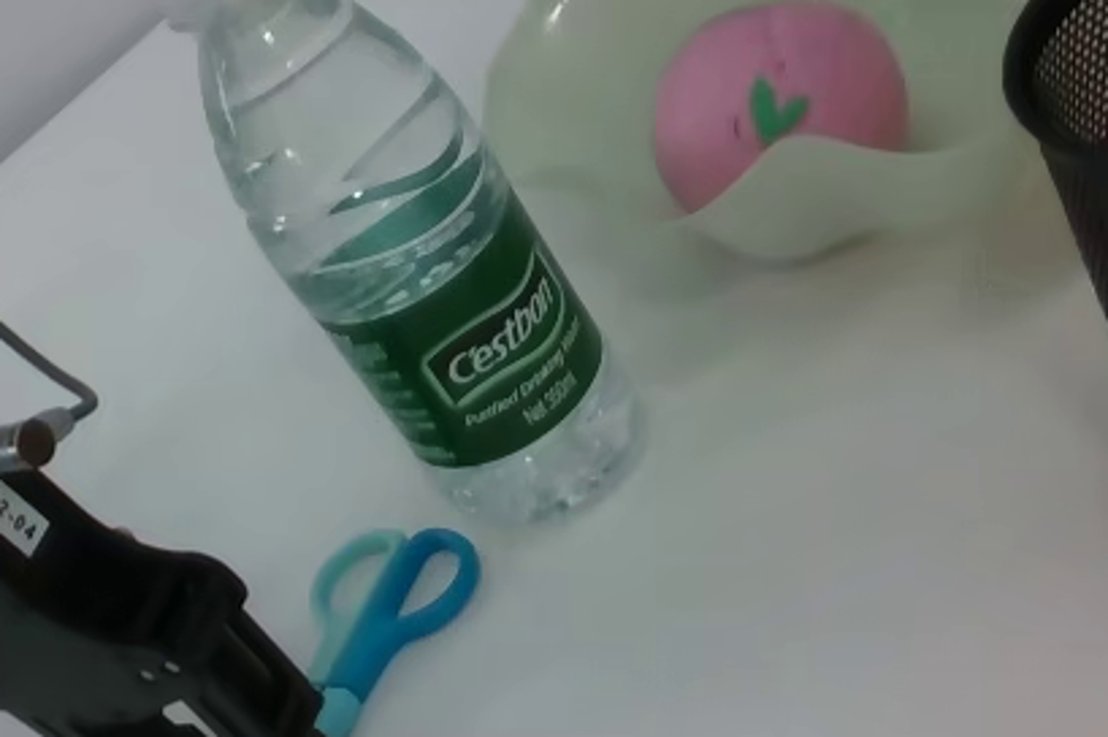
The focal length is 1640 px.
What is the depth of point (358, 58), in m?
0.35
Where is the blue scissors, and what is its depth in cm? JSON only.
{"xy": [345, 648], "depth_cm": 42.4}
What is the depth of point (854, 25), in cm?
44.2
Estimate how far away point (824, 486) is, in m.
0.39
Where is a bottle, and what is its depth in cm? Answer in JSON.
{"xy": [423, 291], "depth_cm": 37.1}
